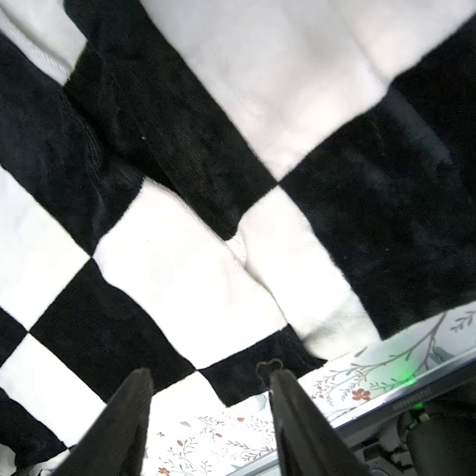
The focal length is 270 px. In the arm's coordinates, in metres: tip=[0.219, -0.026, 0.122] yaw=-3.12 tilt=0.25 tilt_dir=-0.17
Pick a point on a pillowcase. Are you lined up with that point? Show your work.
Pillowcase: pixel (174, 268)
Going straight down, the gripper lands at: (256, 242)
Offset right in the picture ~ -0.068 m
Offset up in the picture ~ -0.031 m
Picture right, in the arm's axes = (cos(yaw), sin(yaw)) = (cos(-3.12), sin(-3.12)) = (-1.000, -0.022)
Picture up, in the arm's axes = (-sin(yaw), cos(yaw)) = (0.022, -1.000)
Move = offset right * picture right + offset up * picture up = -0.068 * (-1.000, -0.022) + (-0.031) * (0.022, -1.000) = (0.067, 0.032) m
Target = tip + move = (0.219, -0.026) + (0.067, 0.032) = (0.286, 0.006) m
Distance to move = sqrt(0.067**2 + 0.032**2) = 0.074 m
Lined up (within 0.02 m)? 0.074 >= 0.02, so no
